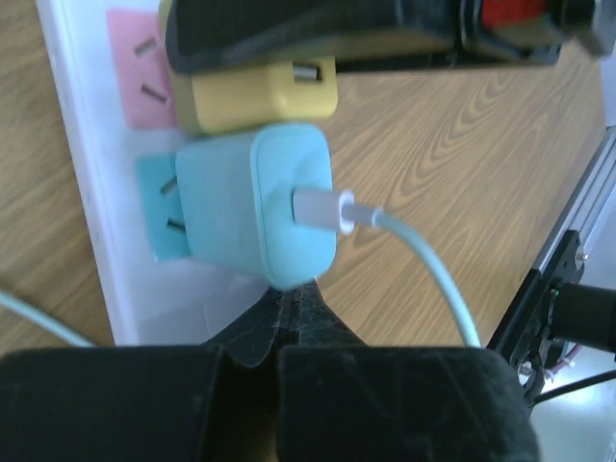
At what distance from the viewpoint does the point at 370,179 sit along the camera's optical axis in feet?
0.724

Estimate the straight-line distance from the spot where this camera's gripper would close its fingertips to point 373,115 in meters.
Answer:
0.118

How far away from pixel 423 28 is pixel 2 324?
0.145m

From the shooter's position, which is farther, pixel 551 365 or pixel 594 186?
pixel 594 186

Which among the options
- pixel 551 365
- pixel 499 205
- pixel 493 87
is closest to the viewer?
pixel 493 87

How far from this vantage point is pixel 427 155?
254 millimetres

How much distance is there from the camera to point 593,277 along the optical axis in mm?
514

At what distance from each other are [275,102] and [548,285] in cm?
40.7

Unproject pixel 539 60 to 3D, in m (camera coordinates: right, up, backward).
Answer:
(0.050, 0.038, -0.081)

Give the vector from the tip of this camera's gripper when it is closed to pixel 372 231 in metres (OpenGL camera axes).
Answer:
(0.043, 0.019, -0.076)

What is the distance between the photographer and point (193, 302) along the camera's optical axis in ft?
0.421

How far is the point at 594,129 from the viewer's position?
46.9cm

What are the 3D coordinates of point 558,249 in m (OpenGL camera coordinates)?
(0.280, -0.015, -0.421)

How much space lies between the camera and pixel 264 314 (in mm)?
98

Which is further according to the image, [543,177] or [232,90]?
[543,177]

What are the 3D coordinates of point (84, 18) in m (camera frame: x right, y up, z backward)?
(-0.061, 0.059, -0.101)

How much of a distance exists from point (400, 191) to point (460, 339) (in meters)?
0.142

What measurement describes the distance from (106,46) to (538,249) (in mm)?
417

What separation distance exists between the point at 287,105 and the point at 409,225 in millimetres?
177

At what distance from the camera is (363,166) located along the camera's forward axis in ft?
0.709

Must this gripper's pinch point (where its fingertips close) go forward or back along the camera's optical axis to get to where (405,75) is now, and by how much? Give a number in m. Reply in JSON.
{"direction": "forward", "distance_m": 0.083}

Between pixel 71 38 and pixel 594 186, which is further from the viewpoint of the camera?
pixel 594 186

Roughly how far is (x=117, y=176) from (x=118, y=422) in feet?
0.313

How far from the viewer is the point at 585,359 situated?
479mm

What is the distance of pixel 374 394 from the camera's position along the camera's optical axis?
0.104 feet

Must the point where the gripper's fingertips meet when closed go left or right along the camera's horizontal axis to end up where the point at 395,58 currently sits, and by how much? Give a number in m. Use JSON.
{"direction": "right", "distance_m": 0.026}

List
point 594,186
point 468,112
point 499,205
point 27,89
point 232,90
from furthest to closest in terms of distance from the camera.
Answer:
point 594,186
point 499,205
point 468,112
point 27,89
point 232,90
